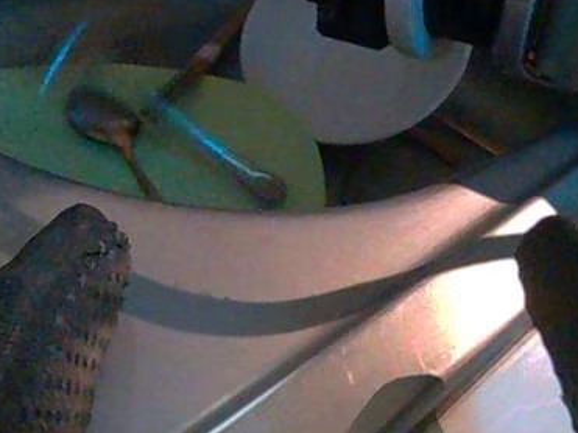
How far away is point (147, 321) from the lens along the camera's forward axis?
11.2cm

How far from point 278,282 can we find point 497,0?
11.7cm

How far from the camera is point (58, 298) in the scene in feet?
0.243

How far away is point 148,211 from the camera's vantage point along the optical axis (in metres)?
0.127

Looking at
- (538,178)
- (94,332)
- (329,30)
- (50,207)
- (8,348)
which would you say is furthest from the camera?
(329,30)

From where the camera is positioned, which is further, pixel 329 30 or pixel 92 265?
pixel 329 30

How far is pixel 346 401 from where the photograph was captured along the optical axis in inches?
4.30

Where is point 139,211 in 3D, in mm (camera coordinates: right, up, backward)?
(-30, 1, -127)

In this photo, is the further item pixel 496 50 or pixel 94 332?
pixel 496 50

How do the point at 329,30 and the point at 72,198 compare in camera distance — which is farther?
the point at 329,30

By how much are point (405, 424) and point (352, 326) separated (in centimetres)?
2.0

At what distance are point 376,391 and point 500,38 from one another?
0.126 m

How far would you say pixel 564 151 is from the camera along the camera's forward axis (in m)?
0.171

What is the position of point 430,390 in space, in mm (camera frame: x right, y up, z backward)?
(25, -31, -115)

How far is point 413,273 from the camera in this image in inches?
5.14

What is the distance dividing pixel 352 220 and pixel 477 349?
3.6cm

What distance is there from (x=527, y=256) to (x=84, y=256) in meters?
0.067

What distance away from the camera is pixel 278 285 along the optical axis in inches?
4.84

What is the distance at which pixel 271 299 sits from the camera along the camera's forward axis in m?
0.121

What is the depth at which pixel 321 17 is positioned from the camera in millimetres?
209

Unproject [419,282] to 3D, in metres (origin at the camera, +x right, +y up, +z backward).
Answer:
(0.026, -0.014, -0.129)

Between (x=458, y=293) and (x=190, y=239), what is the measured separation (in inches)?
2.17

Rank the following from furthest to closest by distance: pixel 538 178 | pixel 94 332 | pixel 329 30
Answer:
pixel 329 30 > pixel 538 178 > pixel 94 332
